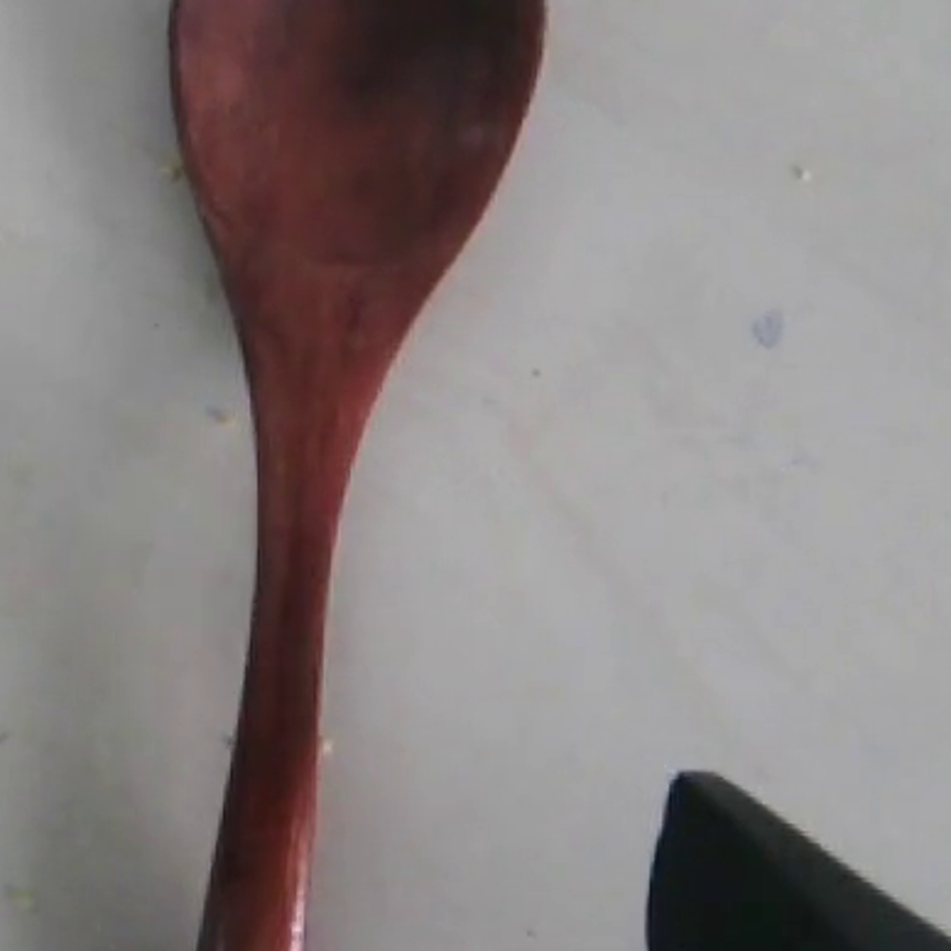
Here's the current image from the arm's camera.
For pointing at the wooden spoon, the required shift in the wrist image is up.
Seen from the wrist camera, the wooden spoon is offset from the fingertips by six millimetres to the right.
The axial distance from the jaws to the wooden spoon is forty-four millimetres.
